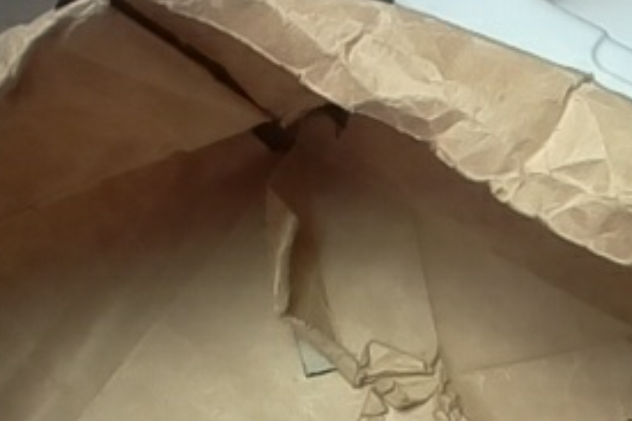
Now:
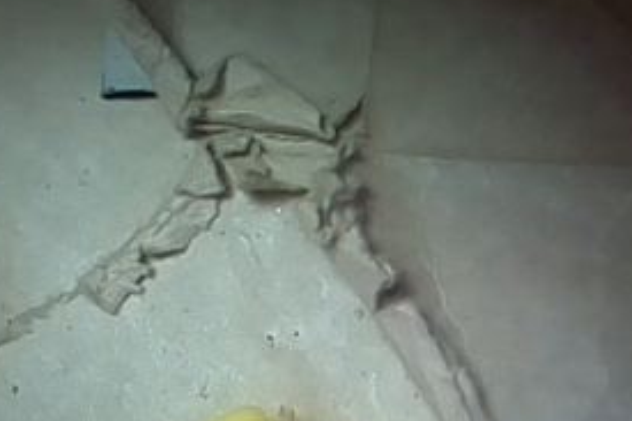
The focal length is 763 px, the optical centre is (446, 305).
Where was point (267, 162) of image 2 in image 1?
[404, 391]
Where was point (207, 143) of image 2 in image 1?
[371, 388]
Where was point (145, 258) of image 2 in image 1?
out of view
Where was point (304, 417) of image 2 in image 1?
out of view
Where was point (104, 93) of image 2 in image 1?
[307, 374]
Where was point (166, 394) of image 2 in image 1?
out of view
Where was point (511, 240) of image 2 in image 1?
[525, 399]
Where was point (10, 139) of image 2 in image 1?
[264, 408]
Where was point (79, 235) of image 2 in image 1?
out of view
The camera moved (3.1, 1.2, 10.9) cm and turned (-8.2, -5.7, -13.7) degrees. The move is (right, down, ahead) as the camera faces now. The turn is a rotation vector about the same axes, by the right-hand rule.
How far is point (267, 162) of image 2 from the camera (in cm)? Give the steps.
Match in image 1: (404, 391)
Lens distortion: small
Without the rotation = (404, 391) rotated by (8.2, 5.7, 13.7) degrees = (473, 279)
Shift in x = 473 - 267 = 206 px
Pixels from centre = 473 - 446 = 27 px
Depth = (focal length · move right - pixels from centre · move ahead) / shift = (763 · 3.1 - 27 · 10.9) / 206 = (2365.3 - 294.3) / 206 = 2071 / 206 = 10.1 cm
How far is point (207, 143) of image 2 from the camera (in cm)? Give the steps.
Match in image 1: (371, 388)
Lens distortion: small
Without the rotation = (371, 388) rotated by (8.2, 5.7, 13.7) degrees = (442, 268)
Shift in x = 442 - 207 = 235 px
Pixels from centre = 442 - 446 = -4 px
Depth = (focal length · move right - pixels from centre · move ahead) / shift = (763 · 3.1 - (-4) · 10.9) / 235 = (2365.3 - (-43.6)) / 235 = 2408.9 / 235 = 10.3 cm
